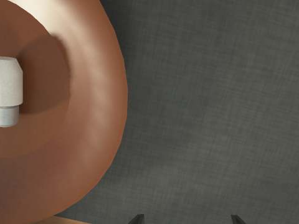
Question: Robot, how far forward along the gripper's axis is the plug at (5, 90) from your fingertips?
Answer: 0.036 meters

Question: How far do I need to slide sideways to line up with the plug at (5, 90)?
Answer: 0.101 meters to the left

